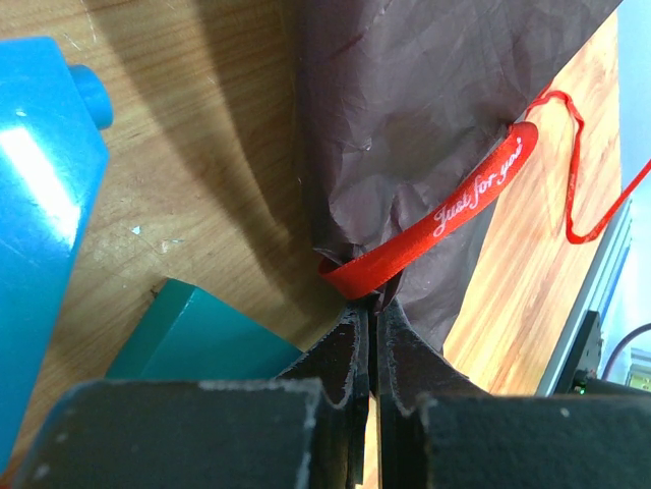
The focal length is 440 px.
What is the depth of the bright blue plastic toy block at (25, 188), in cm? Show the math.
Real size ≈ 4.6 cm
Opposite edges: (25, 39), (25, 410)
Size in pixels = 410 - 39 = 371 px
Depth = focal length × real size / size in pixels = 440 × 4.6 / 371 = 5.5 cm
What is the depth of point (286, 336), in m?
0.132
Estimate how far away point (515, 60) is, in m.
0.133
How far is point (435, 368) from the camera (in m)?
0.084
